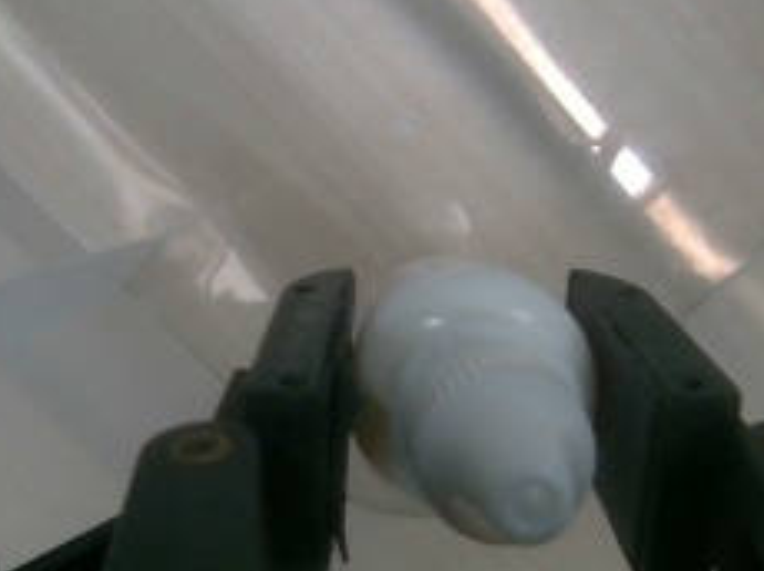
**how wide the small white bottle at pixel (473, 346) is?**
Around 1 inch

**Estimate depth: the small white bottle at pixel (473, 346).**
Around 3 inches

